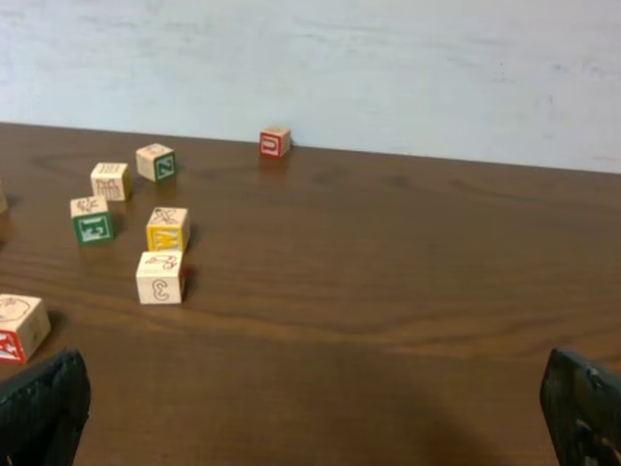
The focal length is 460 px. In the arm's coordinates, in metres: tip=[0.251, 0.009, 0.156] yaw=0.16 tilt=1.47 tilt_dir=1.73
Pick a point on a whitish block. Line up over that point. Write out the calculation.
Whitish block: at (161, 276)
Spot straight below the gripper: below the image
Offset right in the image ≈ -0.103 m
Offset up in the image ≈ 0.200 m
Image right, in the arm's axes = (cos(yaw), sin(yaw)) = (cos(0.16), sin(0.16)) = (0.987, 0.159)
Image up, in the arm's axes = (-sin(yaw), cos(yaw)) = (-0.159, 0.987)
Move = offset right × image right + offset up × image up = -0.103 × (0.987, 0.159) + 0.200 × (-0.159, 0.987) = (-0.133, 0.181) m
New position = tip + move = (0.251, 0.009) + (-0.133, 0.181) = (0.118, 0.190) m
Length of the move = √((-0.133)² + 0.181²) = 0.225 m
Lined up before moving (within 0.02 m)? 0.225 ≥ 0.02, so no
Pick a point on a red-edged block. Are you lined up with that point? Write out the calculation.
Red-edged block: at (9, 328)
Spot straight below the gripper: below the image
Offset right in the image ≈ -0.178 m
Offset up in the image ≈ 0.138 m
Image right, in the arm's axes = (cos(yaw), sin(yaw)) = (cos(0.16), sin(0.16)) = (0.987, 0.159)
Image up, in the arm's axes = (-sin(yaw), cos(yaw)) = (-0.159, 0.987)
Move = offset right × image right + offset up × image up = -0.178 × (0.987, 0.159) + 0.138 × (-0.159, 0.987) = (-0.198, 0.108) m
New position = tip + move = (0.251, 0.009) + (-0.198, 0.108) = (0.053, 0.117) m
Length of the move = √((-0.198)² + 0.108²) = 0.226 m
Lined up (within 0.02 m)? 0.226 ≥ 0.02, so no
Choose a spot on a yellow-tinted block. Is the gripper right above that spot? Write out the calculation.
Yellow-tinted block: at (167, 230)
Spot straight below the gripper: below the image
Offset right in the image ≈ -0.115 m
Offset up in the image ≈ 0.260 m
Image right, in the arm's axes = (cos(yaw), sin(yaw)) = (cos(0.16), sin(0.16)) = (0.987, 0.159)
Image up, in the arm's axes = (-sin(yaw), cos(yaw)) = (-0.159, 0.987)
Move = offset right × image right + offset up × image up = -0.115 × (0.987, 0.159) + 0.260 × (-0.159, 0.987) = (-0.155, 0.238) m
New position = tip + move = (0.251, 0.009) + (-0.155, 0.238) = (0.096, 0.247) m
Length of the move = √((-0.155)² + 0.238²) = 0.284 m
Lined up (within 0.02 m)? 0.284 ≥ 0.02, so no
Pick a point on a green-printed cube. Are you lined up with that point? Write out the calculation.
Green-printed cube: at (92, 218)
Spot straight below the gripper: below the image
Offset right in the image ≈ -0.184 m
Offset up in the image ≈ 0.274 m
Image right, in the arm's axes = (cos(yaw), sin(yaw)) = (cos(0.16), sin(0.16)) = (0.987, 0.159)
Image up, in the arm's axes = (-sin(yaw), cos(yaw)) = (-0.159, 0.987)
Move = offset right × image right + offset up × image up = -0.184 × (0.987, 0.159) + 0.274 × (-0.159, 0.987) = (-0.225, 0.241) m
New position = tip + move = (0.251, 0.009) + (-0.225, 0.241) = (0.026, 0.250) m
Length of the move = √((-0.225)² + 0.241²) = 0.330 m
Lined up (within 0.02 m)? 0.330 ≥ 0.02, so no
